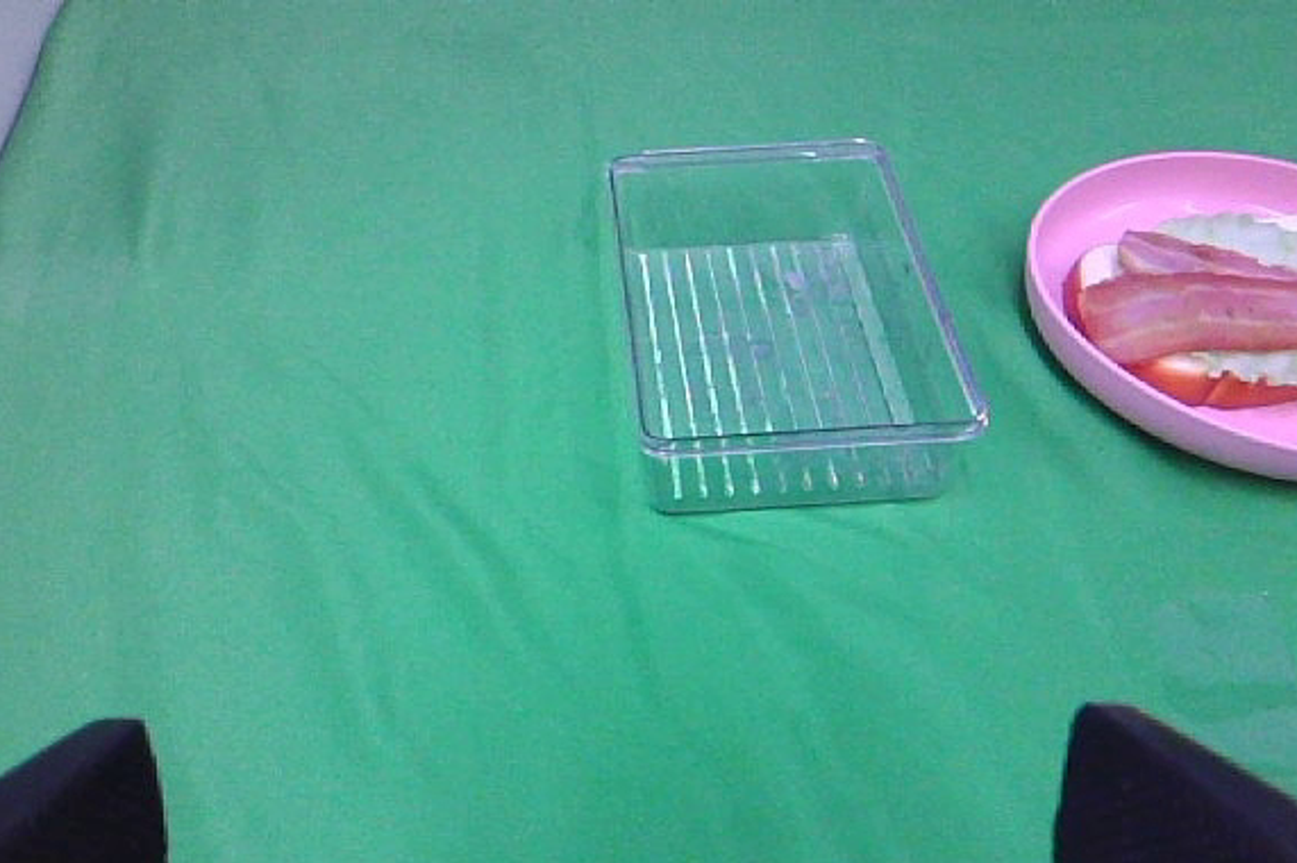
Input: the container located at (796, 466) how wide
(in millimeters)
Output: around 142 mm
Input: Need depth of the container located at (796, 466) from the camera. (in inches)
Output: around 18.1 in
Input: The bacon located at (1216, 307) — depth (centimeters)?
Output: around 49.2 cm
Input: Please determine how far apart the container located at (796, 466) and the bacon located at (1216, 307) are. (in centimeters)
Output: around 20.2 cm
